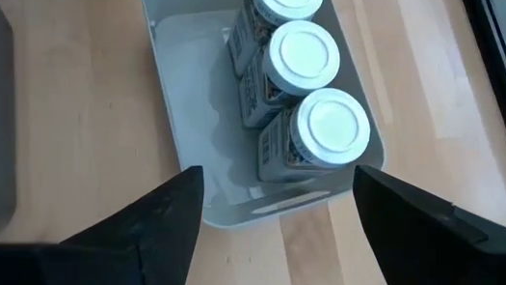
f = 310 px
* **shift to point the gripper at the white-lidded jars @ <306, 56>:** 22 mm to the right; 31 mm up
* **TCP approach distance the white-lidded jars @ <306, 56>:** 91 mm
